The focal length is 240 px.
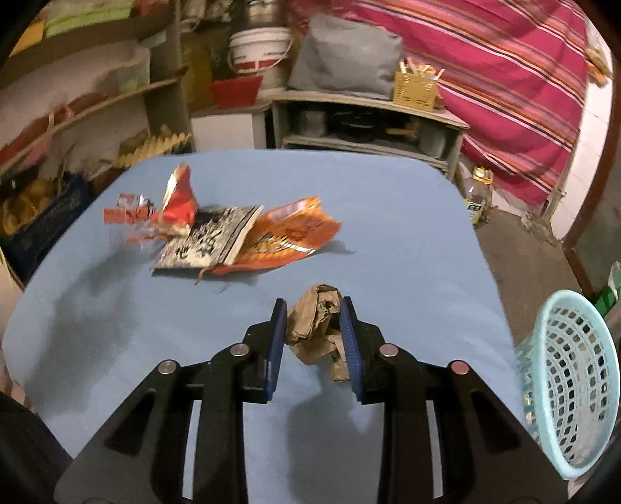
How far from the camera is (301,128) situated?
0.954 m

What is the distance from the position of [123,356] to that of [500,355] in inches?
13.72

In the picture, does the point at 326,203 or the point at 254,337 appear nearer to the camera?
the point at 254,337

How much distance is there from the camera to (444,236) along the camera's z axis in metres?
0.268

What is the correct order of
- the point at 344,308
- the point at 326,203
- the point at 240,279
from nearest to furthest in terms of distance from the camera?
1. the point at 344,308
2. the point at 240,279
3. the point at 326,203

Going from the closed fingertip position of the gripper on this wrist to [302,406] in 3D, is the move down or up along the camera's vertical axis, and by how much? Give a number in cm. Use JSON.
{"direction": "down", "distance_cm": 7.5}

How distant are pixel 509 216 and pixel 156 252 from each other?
1805 mm

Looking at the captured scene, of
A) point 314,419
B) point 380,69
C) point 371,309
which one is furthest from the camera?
point 380,69

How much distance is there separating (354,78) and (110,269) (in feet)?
3.155

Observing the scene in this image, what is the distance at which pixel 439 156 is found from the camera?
0.811 metres

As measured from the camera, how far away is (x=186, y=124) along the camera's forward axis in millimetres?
809

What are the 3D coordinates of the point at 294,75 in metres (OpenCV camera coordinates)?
(-0.071, -0.791, 0.899)

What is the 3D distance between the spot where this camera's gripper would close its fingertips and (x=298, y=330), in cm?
2.2

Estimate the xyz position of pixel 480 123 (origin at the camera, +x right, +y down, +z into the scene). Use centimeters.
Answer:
(89.1, -64.6, 89.2)

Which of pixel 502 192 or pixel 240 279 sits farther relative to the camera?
pixel 502 192

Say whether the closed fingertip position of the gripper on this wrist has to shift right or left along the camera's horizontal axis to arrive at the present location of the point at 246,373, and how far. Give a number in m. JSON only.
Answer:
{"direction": "left", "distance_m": 0.022}

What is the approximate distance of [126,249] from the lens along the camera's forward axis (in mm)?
256

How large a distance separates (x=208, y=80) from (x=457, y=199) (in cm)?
114.4

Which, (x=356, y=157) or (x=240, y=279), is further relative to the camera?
(x=356, y=157)

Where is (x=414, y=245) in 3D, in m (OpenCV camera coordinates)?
(0.120, -0.002, 0.257)

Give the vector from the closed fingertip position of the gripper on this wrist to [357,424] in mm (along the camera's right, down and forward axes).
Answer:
(31, 85, 0)

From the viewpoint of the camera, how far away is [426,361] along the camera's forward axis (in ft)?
0.527

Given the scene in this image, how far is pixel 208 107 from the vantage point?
0.884m

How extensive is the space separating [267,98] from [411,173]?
0.761 meters

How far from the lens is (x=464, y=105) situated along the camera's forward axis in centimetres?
86.8

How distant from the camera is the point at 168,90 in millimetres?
703

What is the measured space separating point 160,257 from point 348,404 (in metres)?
0.228
